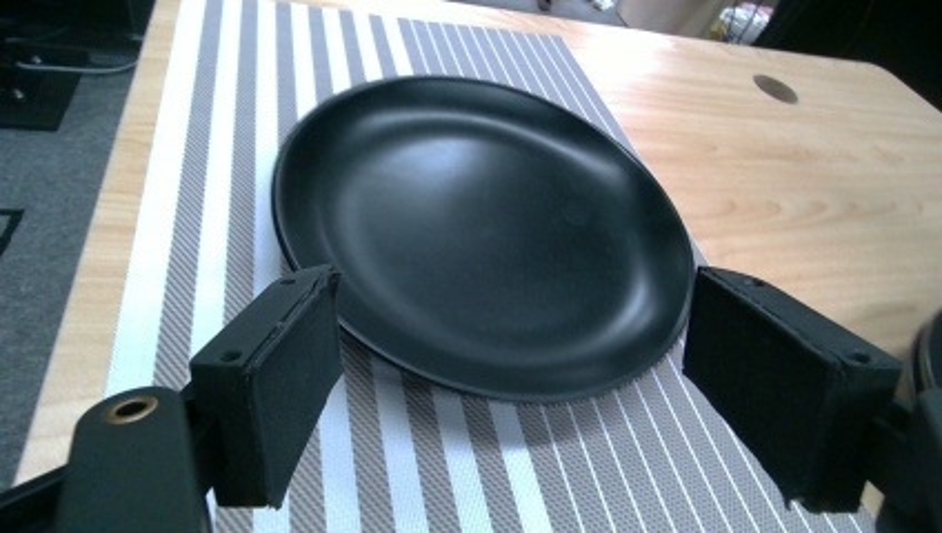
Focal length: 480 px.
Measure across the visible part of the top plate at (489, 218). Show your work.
Actual size ≈ 20.0 cm
Opposite edges: (287, 140), (676, 334)
Size in pixels = √((676 − 287)² + (334 − 140)²) = 435 px
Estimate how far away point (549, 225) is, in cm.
27.0
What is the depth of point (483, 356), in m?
0.207
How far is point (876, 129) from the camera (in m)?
0.484
